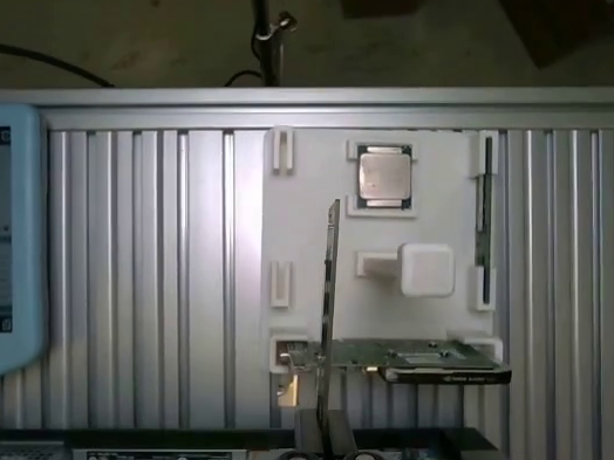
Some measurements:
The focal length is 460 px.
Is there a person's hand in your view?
No, there's no hand in view.
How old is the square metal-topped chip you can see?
I can't tell the chip's age from this photo.
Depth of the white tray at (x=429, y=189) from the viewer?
40 cm
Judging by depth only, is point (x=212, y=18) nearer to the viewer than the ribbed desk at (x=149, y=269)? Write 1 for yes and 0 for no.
0
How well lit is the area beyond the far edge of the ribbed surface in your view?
It's quite dim there, much darker than the ribbed surface itself.
